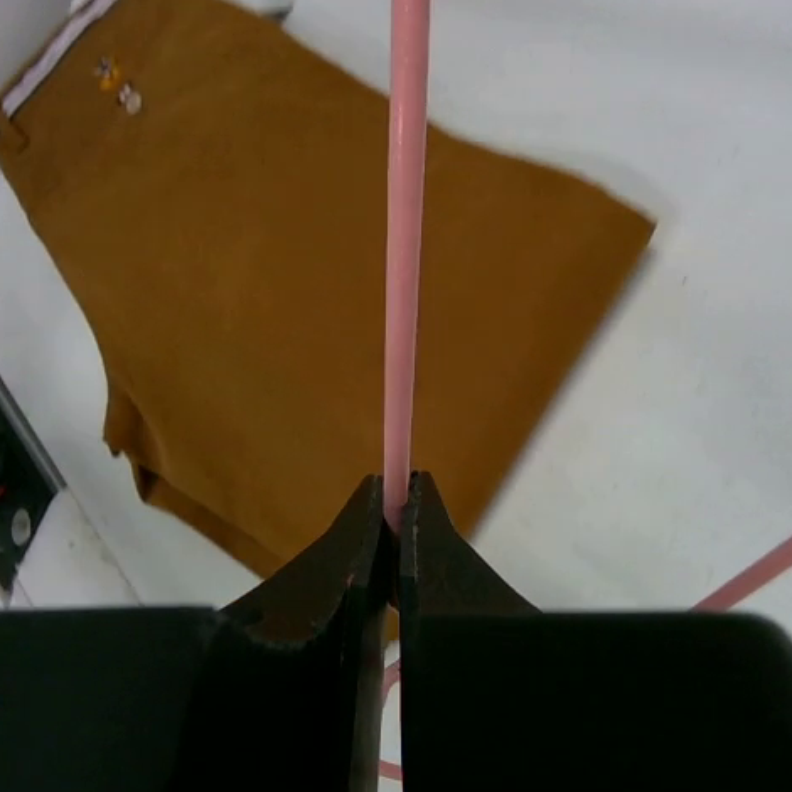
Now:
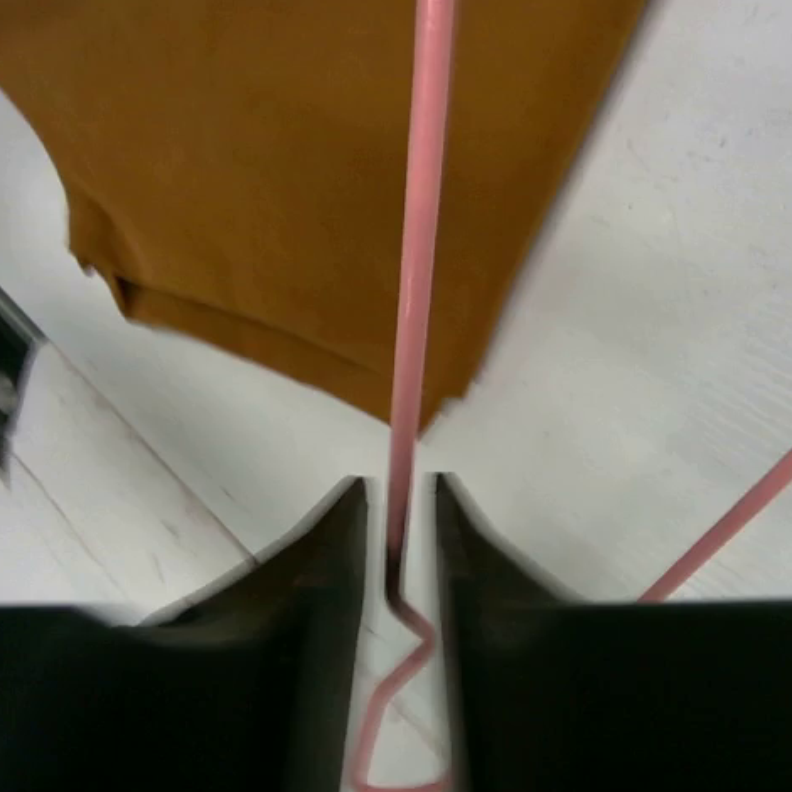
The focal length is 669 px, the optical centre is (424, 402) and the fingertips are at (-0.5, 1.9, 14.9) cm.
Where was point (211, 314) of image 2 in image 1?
[216, 519]
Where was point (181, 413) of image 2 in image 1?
[176, 588]
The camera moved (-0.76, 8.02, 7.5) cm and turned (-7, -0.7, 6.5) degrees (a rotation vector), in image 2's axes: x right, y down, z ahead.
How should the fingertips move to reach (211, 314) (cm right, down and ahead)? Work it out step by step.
Same point in image 1: (216, 519)
Lens distortion: small
Corrected for the turn = (216, 519) rotated by (7, 0.7, -6.5) degrees = (238, 458)
Parallax in y = 458 - 314 = 144 px
Pixels from centre = 458 - 402 = 56 px
Depth = (focal length * move down - pixels from centre * move ahead) / parallax = (669 * 8.02 - 56 * 7.5) / 144 = (5365.38 - 420) / 144 = 4945.38 / 144 = 34.3 cm
Right of the camera = (x - centre x) * depth / focal length = (211 - 424) * 34.3 / 669 = -10.9 cm
Down from the camera = (y - centre y) * depth / focal length = (314 - 402) * 34.3 / 669 = -4.5 cm
Offset = (right, down, depth) - fingertips = (-10.9, -4.5, 34.3) - (-0.5, 1.9, 14.9) = (-10.4, -6.4, 19.4) cm
Is that point where the fingertips would close? no
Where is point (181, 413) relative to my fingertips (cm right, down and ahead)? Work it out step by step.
Same point in image 1: (176, 588)
Lens distortion: small
Corrected for the turn = (176, 588) rotated by (7, 0.7, -6.5) degrees = (209, 527)
Parallax in y = 527 - 413 = 114 px
Pixels from centre = 527 - 402 = 125 px
Depth = (focal length * move down - pixels from centre * move ahead) / parallax = (669 * 8.02 - 125 * 7.5) / 114 = (5365.38 - 937.5) / 114 = 4427.88 / 114 = 38.8 cm
Right of the camera = (x - centre x) * depth / focal length = (181 - 424) * 38.8 / 669 = -14.1 cm
Down from the camera = (y - centre y) * depth / focal length = (413 - 402) * 38.8 / 669 = 0.6 cm
Offset = (right, down, depth) - fingertips = (-14.1, 0.6, 38.8) - (-0.5, 1.9, 14.9) = (-13.6, -1.3, 23.9) cm
Is that point where the fingertips would close? no
